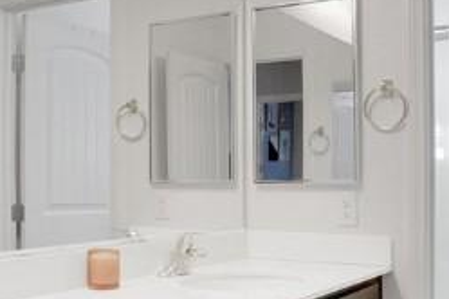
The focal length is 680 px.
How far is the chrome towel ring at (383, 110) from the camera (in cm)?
225.8
